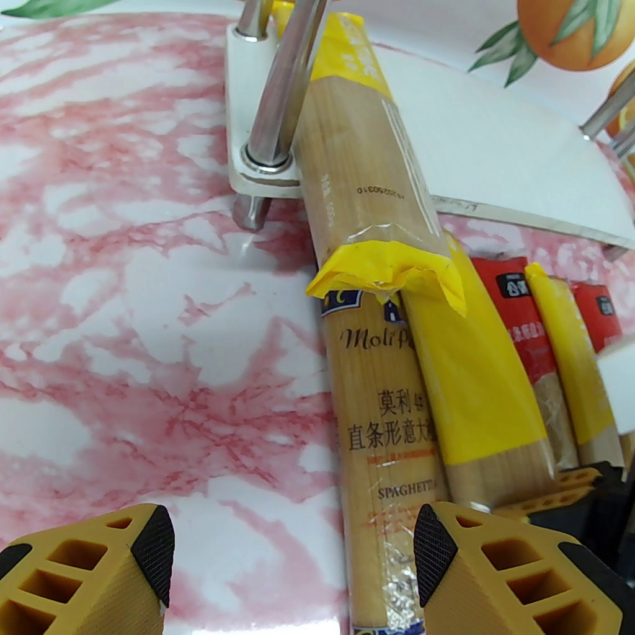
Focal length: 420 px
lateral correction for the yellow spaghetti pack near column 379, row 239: Right.
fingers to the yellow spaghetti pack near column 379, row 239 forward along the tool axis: 115 mm.
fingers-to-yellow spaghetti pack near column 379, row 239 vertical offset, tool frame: 32 mm up.
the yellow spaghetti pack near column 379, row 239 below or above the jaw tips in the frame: Above.
